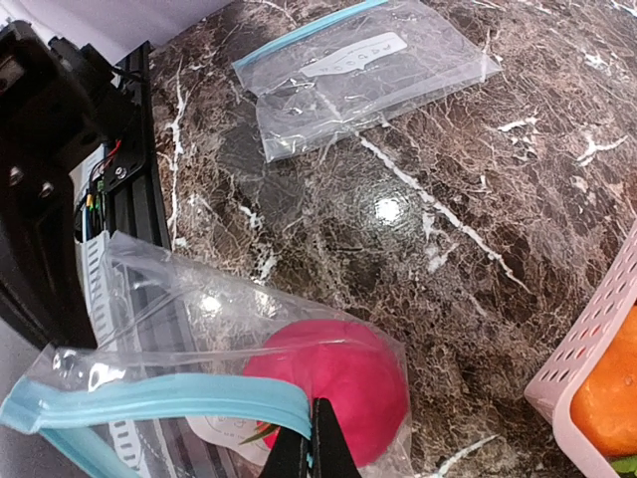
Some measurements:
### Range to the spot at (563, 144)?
It's roughly 0.214 m from the lens.

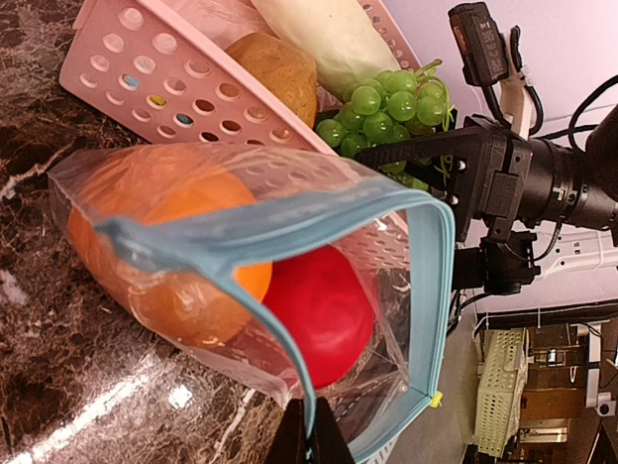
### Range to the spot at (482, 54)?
It's roughly 0.167 m from the lens.

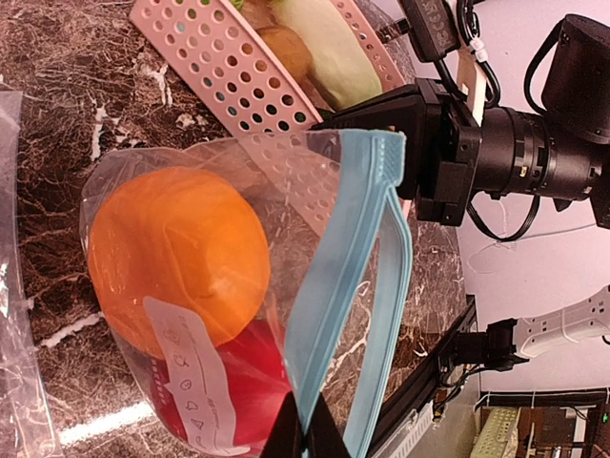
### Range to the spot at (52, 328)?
It's roughly 0.143 m from the lens.

